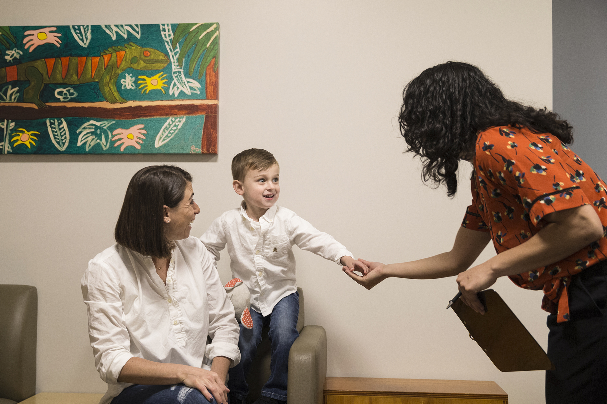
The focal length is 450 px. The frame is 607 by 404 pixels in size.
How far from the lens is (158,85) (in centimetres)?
262

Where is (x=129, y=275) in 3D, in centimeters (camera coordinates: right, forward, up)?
(-62, 159, -26)

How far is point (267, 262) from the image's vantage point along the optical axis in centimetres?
236

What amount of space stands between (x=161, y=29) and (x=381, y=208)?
167 centimetres

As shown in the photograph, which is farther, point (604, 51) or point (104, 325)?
point (604, 51)

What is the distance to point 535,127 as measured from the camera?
122 centimetres

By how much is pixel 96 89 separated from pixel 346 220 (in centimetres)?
167

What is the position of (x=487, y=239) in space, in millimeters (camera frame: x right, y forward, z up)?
(662, 1630, -134)

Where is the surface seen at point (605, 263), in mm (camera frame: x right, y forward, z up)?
(752, 1136, -153)

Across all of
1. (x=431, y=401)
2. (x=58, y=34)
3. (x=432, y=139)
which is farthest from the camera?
(x=58, y=34)

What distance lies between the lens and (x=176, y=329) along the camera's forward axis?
164 centimetres

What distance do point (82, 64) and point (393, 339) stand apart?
8.04 ft

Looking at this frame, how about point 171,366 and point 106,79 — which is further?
point 106,79

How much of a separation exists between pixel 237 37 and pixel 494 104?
5.90 ft

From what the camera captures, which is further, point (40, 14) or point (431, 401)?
point (40, 14)

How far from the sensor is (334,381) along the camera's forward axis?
8.13 feet

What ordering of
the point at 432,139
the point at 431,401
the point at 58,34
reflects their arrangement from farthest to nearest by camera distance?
the point at 58,34, the point at 431,401, the point at 432,139

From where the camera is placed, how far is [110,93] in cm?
264

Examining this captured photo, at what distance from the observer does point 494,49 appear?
2595mm

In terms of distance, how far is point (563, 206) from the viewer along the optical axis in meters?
1.06

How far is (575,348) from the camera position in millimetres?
1172

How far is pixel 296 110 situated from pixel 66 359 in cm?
203

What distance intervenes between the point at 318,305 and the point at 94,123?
1.70 metres
